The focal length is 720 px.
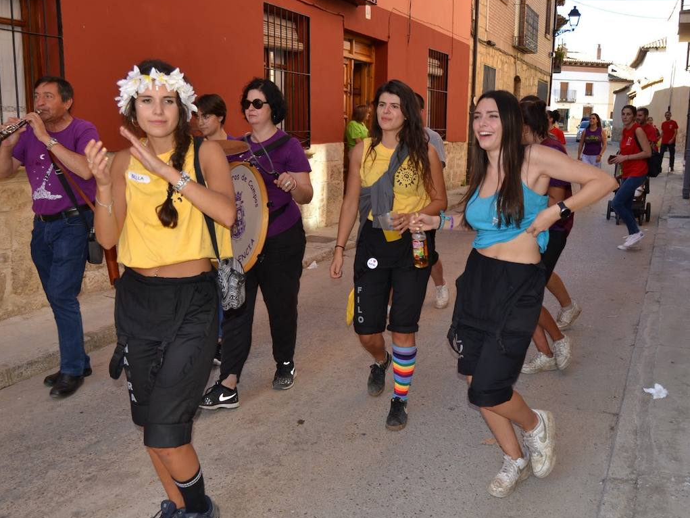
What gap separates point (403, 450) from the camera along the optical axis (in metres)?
3.81

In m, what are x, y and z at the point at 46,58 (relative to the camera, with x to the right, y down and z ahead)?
(-2.53, -1.70, 6.15)

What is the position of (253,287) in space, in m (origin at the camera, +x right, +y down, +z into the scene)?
(-0.56, 0.17, 4.42)

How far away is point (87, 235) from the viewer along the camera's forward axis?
15.0 feet

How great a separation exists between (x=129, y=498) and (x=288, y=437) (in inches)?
36.6

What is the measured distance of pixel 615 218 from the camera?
38.7ft

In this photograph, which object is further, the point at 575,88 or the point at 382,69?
the point at 575,88

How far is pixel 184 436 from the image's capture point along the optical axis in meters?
2.71

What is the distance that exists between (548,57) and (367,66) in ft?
51.1

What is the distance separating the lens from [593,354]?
5.31 meters

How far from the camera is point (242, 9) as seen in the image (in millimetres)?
8546

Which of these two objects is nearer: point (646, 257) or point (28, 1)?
point (28, 1)

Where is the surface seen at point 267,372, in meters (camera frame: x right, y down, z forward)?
(-0.54, 0.78, 5.00)

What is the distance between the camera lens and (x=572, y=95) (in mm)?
75891

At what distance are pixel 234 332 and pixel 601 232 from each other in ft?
26.4

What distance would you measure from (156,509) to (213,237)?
1313mm

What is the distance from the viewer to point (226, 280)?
294cm

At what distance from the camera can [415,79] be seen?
45.7 ft

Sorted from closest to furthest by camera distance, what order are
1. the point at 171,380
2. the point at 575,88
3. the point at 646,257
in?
the point at 171,380 → the point at 646,257 → the point at 575,88

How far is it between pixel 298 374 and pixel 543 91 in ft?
76.0

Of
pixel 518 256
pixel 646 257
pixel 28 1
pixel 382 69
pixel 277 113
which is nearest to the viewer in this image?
pixel 518 256

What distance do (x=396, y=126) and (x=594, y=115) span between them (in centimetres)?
1056

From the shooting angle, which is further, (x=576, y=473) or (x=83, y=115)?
(x=83, y=115)
